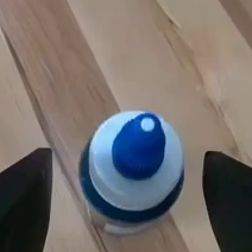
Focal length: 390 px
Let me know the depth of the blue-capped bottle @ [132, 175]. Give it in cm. 10.2 cm
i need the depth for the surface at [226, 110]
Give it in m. 0.219 m
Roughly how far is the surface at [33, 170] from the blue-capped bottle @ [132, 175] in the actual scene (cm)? 2.7 cm
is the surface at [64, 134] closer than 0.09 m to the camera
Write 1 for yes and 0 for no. 0
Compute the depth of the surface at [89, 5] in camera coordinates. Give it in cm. 23.8 cm
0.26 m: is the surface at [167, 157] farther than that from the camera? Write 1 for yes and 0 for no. 0
